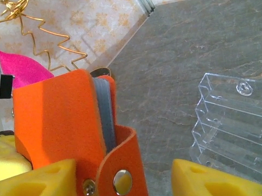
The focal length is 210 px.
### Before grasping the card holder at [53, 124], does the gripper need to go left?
Yes.

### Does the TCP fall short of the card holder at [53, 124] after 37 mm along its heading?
No.

